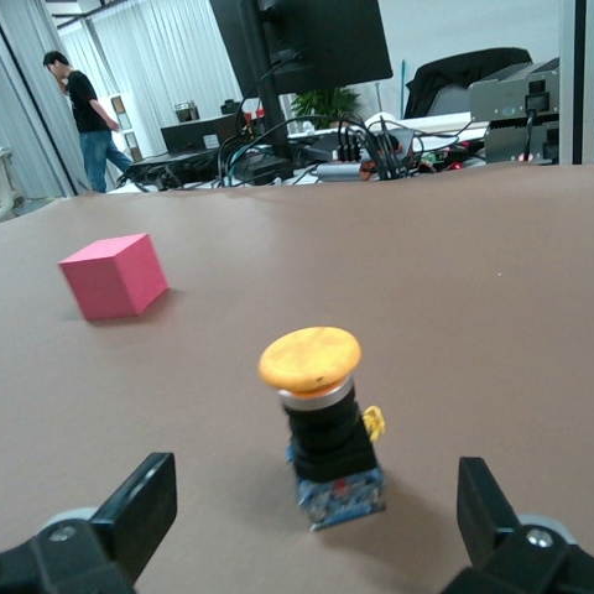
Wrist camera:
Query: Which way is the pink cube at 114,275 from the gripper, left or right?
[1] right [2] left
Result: 2
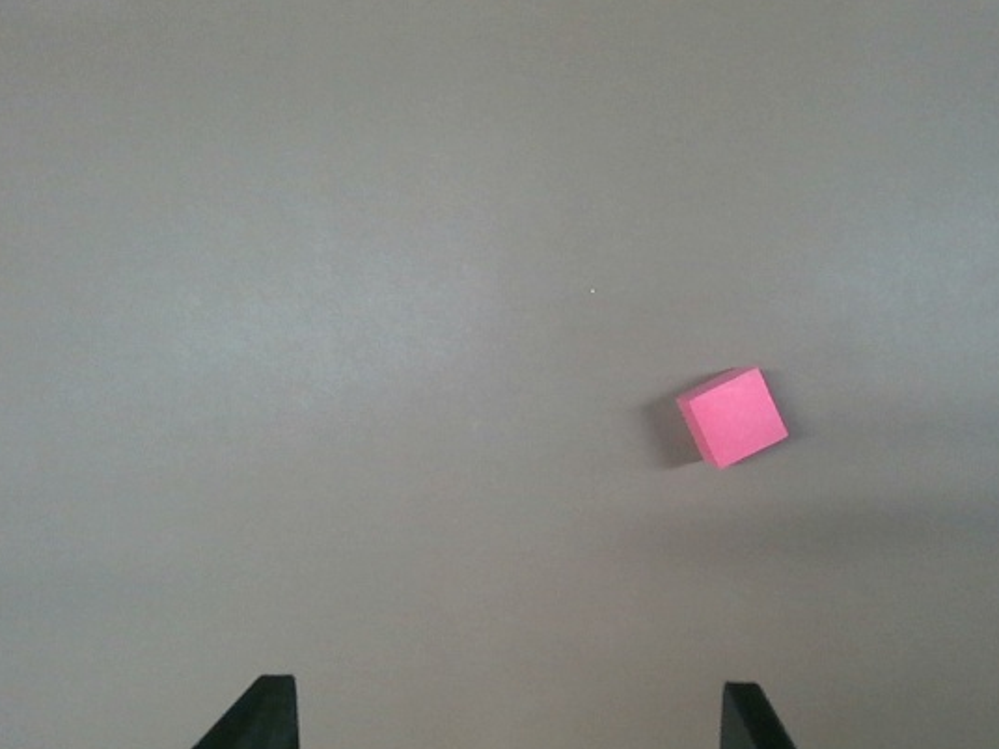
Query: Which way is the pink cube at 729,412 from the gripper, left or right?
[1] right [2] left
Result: 1
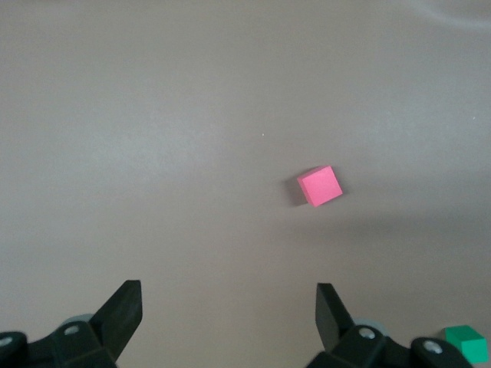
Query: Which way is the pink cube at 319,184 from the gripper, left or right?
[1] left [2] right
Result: 2
